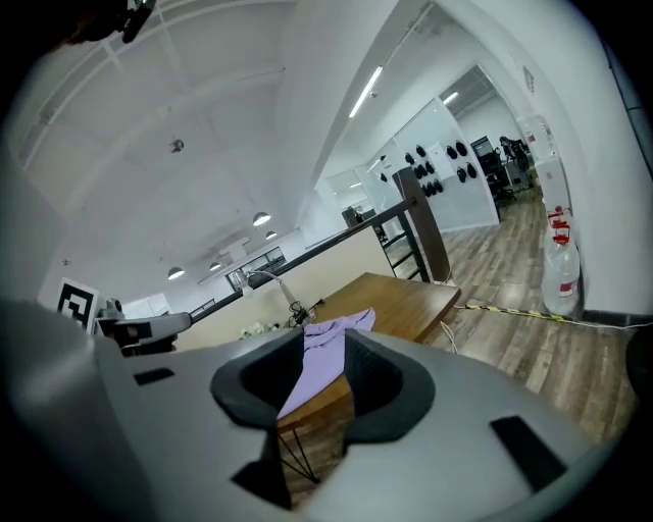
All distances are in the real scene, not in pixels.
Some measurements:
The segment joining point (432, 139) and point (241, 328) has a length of 12.3 ft.
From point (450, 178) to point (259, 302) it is 11.3 ft.
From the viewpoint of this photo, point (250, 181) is 12.2 ft away.
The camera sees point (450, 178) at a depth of 7.3 ft.
